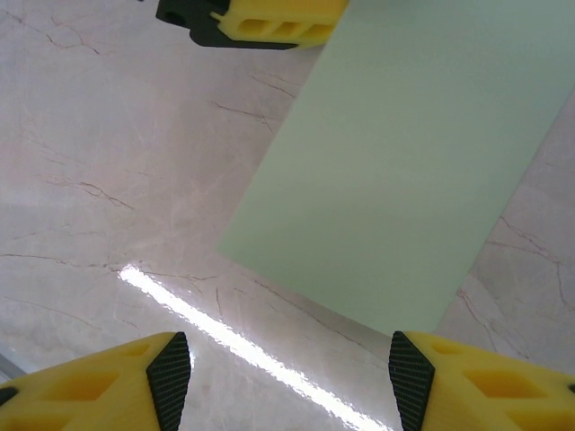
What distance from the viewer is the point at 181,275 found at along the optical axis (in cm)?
16.4

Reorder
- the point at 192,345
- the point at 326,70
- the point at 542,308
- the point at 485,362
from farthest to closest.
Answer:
the point at 192,345 → the point at 542,308 → the point at 326,70 → the point at 485,362

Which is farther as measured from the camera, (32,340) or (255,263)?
(32,340)

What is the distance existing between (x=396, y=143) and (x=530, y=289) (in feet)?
0.268

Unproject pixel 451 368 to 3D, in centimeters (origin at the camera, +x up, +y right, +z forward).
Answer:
(-2.9, 3.3, 6.8)

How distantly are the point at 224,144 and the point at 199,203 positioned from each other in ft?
0.097

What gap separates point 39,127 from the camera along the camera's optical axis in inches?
7.15

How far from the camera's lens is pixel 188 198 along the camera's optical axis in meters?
0.165

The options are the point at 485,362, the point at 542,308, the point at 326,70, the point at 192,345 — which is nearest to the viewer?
the point at 485,362

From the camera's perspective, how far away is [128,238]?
170 mm

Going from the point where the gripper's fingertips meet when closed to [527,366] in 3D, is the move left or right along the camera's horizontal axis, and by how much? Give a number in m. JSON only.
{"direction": "right", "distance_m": 0.046}

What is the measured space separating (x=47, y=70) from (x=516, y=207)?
0.232 m

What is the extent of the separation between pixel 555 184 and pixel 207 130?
0.148 metres

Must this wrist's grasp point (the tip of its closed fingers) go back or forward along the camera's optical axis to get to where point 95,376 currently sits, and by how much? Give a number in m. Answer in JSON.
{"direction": "back", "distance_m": 0.023}

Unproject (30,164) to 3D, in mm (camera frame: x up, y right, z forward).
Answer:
(27, -131, 182)

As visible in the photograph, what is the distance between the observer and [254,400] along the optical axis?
6.13 inches

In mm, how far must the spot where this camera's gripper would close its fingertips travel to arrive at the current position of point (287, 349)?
65

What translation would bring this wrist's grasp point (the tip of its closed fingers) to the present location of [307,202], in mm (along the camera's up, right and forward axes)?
(40, 7, 24)

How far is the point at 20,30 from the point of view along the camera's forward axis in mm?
186

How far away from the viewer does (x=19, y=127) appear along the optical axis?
18.4 cm

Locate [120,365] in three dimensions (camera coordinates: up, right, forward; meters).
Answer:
(-0.030, -0.033, 0.071)

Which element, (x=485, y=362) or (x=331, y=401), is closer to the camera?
(x=485, y=362)

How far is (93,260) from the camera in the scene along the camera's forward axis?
0.173 meters

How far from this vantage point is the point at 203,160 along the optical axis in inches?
6.49

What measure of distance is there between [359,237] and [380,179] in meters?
0.021

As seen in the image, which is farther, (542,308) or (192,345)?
(192,345)

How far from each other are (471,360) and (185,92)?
0.156 metres
